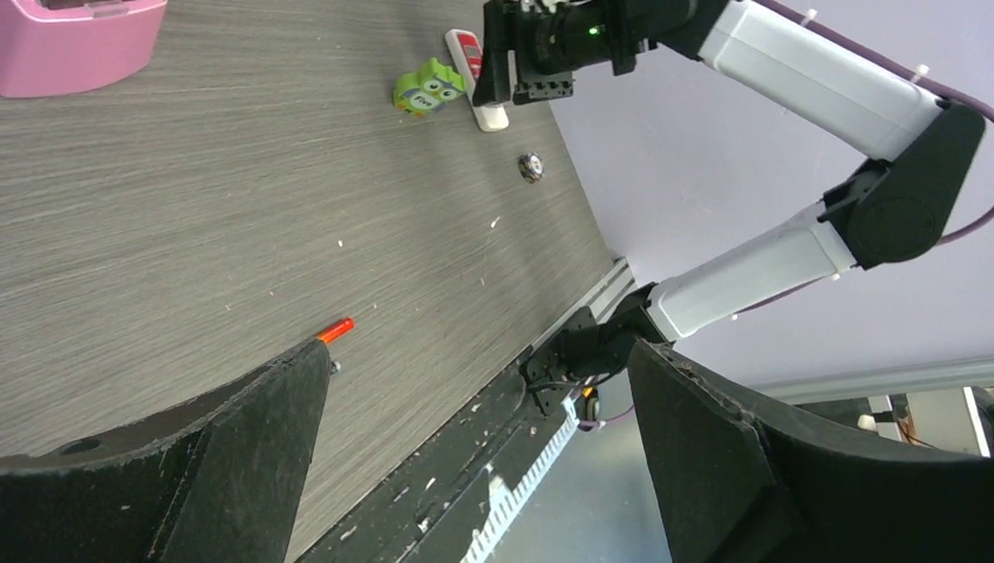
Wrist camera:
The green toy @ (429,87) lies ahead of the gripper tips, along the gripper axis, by 15.7 inches.
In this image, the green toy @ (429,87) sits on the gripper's left.
